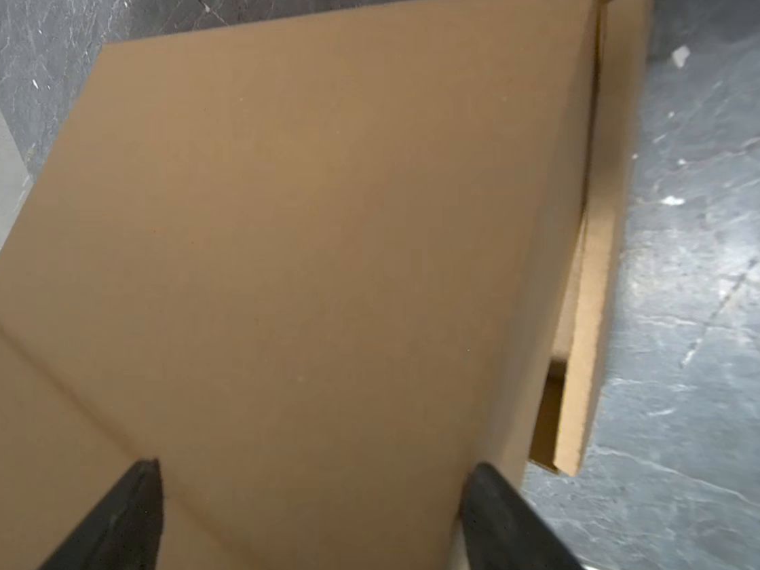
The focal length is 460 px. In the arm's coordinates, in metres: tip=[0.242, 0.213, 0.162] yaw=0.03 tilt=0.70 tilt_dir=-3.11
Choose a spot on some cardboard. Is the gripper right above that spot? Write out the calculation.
Cardboard: pixel (270, 302)
Going straight down, the gripper lands at: (356, 441)
Gap right in the picture ≈ -0.042 m
Gap up in the picture ≈ 0.008 m
Picture right, in the arm's axes = (cos(yaw), sin(yaw)) = (cos(0.03), sin(0.03)) = (1.000, 0.030)
Picture up, in the arm's axes = (-sin(yaw), cos(yaw)) = (-0.030, 1.000)
Move = gap right · picture right + gap up · picture up = -0.042 · (1.000, 0.030) + 0.008 · (-0.030, 1.000) = (-0.042, 0.007) m
Goal = tip + move = (0.242, 0.213) + (-0.042, 0.007) = (0.200, 0.220) m
Length of the move = √((-0.042)² + 0.007²) = 0.043 m
Lined up (within 0.02 m)? 0.043 ≥ 0.02, so no
